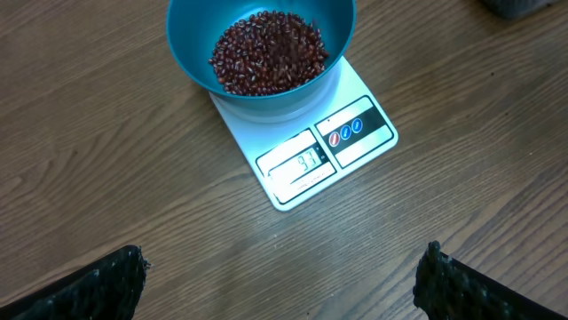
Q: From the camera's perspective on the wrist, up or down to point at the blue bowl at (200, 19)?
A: up
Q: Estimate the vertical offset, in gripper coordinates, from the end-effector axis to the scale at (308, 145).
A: down by 4.7 cm
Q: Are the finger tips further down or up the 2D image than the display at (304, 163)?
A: down
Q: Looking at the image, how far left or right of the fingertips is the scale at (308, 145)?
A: right by 2.5 cm
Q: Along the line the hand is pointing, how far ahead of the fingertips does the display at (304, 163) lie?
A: 20.0 cm
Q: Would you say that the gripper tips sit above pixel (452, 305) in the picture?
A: yes
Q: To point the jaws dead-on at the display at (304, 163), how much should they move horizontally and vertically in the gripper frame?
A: right by 2.1 cm, then down by 6.3 cm
